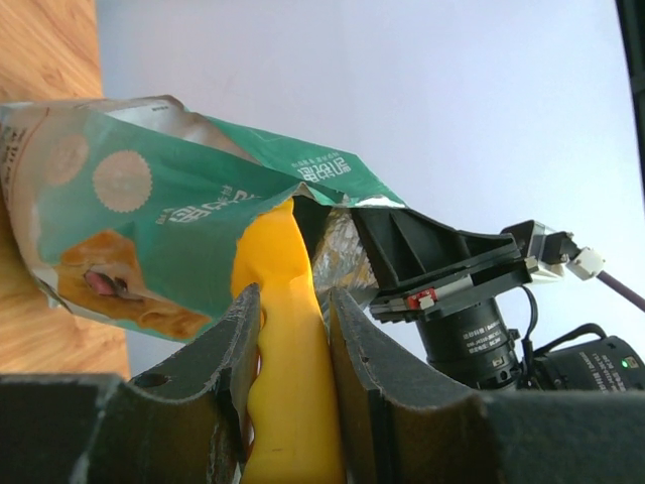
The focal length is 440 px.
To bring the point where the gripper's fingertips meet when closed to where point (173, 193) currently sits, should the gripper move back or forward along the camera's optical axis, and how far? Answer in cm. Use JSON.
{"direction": "forward", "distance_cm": 13.4}

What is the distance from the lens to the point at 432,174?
0.78 metres

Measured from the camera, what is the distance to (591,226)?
792mm

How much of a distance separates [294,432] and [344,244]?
0.20m

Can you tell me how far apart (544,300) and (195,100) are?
70.7cm

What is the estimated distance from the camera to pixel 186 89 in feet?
2.48

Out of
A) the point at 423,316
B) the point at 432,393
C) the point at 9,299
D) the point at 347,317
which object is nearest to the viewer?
the point at 432,393

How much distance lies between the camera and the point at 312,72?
77.7cm

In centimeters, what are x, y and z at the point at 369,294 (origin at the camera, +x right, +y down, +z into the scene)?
(3.1, 3.6, 30.0)

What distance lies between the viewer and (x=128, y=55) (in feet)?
2.46

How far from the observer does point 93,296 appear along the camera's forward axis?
321mm

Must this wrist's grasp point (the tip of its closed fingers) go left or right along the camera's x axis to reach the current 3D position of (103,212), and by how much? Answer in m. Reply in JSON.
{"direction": "left", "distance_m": 0.142}

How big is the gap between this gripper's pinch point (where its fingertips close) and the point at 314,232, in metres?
0.14

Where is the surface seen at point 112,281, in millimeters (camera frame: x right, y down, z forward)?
(-148, 28, 298)

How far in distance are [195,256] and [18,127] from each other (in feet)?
0.77

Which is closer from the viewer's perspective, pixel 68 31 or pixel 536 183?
pixel 68 31

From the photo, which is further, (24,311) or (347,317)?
(24,311)

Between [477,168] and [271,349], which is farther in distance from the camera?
[477,168]

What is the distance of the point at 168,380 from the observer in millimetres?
73

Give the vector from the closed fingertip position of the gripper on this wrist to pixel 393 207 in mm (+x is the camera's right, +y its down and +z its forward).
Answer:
(57, -42, 148)

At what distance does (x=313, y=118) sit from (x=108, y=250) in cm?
54.9

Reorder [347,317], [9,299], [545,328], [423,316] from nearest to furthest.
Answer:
[347,317], [423,316], [9,299], [545,328]

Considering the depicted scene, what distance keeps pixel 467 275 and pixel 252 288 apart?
0.19 m

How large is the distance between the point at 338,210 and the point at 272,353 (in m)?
0.18

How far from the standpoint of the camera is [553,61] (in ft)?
2.63

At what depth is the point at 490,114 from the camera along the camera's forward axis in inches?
31.14

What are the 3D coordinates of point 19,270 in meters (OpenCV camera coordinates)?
(-0.296, 0.028, 0.407)
